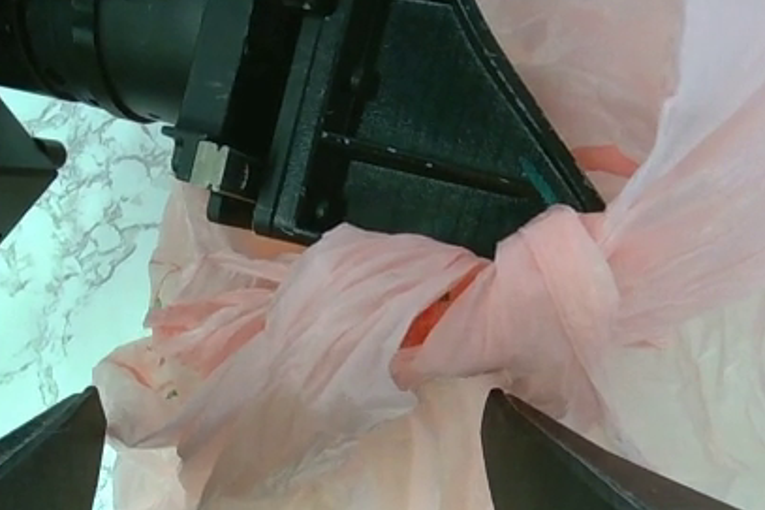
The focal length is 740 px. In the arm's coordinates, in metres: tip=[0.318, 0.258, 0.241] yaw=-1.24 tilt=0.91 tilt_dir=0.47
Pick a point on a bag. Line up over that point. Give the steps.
Bag: at (296, 401)
Where the gripper would land: (289, 411)
Offset right in the picture ≈ 0.003 m
Offset up in the picture ≈ 0.002 m
Picture right, in the arm's axes = (cos(yaw), sin(yaw)) = (cos(-1.24), sin(-1.24)) = (0.325, -0.946)
Picture up, in the arm's axes = (-sin(yaw), cos(yaw)) = (0.946, 0.325)
Move = offset right · picture right + offset up · picture up = 0.003 · (0.325, -0.946) + 0.002 · (0.946, 0.325) = (0.003, -0.002) m
New position = tip + move = (0.318, 0.258) + (0.003, -0.002) = (0.321, 0.256) m
Length of the move = √(0.003² + (-0.002)²) = 0.004 m
Lined up before the move (within 0.02 m)? 0.004 < 0.02, so yes
